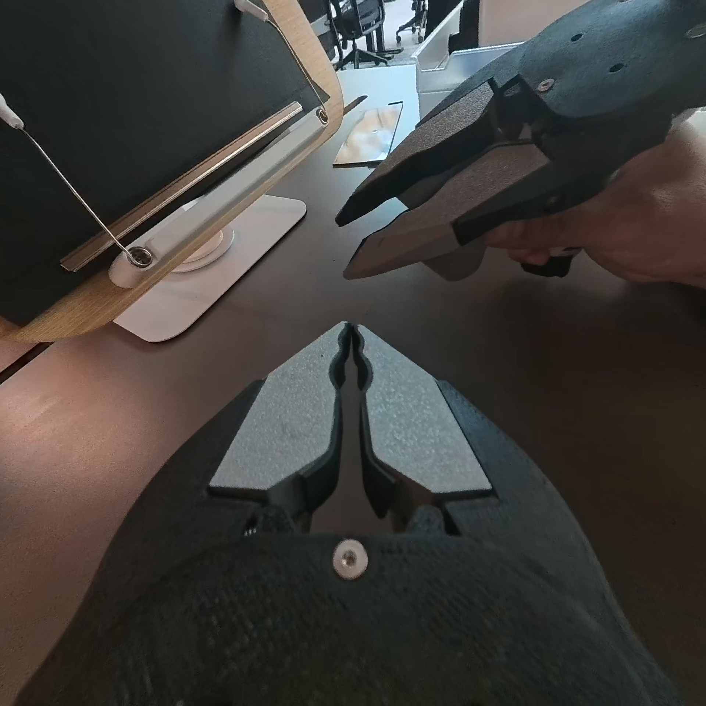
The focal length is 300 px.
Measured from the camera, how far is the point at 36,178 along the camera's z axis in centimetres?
15.1

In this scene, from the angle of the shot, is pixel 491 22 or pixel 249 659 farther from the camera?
pixel 491 22

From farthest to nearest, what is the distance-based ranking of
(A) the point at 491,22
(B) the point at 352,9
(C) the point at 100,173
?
1. (B) the point at 352,9
2. (A) the point at 491,22
3. (C) the point at 100,173

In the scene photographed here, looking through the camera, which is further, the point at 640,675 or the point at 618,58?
the point at 618,58

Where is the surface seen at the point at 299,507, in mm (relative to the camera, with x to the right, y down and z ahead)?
(-13, 37, 71)

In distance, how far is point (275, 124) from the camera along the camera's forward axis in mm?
232

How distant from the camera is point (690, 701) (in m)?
0.103

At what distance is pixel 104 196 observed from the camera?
0.551 feet

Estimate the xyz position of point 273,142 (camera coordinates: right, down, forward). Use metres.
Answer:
(-0.061, -0.160, 0.226)

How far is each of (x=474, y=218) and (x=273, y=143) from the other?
0.182 metres

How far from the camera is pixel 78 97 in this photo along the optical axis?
162mm

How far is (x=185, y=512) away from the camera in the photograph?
6.0 cm

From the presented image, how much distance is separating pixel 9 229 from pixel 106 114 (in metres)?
0.084

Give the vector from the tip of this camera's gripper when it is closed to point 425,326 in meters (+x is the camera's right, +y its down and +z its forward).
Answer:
(0.053, -0.005, 0.066)

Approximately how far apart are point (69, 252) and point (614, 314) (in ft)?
1.074

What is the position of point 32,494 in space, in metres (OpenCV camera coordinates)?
(-0.213, 0.094, 0.197)

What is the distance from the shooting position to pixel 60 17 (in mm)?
158

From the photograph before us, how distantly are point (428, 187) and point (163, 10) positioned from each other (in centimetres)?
20.5

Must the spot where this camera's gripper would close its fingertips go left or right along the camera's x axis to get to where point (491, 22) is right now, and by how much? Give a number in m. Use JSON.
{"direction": "right", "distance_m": 0.132}

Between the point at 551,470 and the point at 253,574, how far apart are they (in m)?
0.158

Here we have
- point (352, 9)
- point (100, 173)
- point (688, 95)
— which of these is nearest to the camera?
point (688, 95)

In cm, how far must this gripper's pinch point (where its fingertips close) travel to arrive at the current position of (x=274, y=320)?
12.0

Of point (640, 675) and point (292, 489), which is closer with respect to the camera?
point (640, 675)

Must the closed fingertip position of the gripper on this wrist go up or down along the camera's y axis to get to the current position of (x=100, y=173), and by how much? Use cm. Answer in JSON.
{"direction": "up", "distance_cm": 8.7}

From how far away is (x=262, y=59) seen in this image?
23.1cm

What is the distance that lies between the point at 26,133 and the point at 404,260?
186 mm

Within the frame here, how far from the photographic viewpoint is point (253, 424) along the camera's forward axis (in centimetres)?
8.0
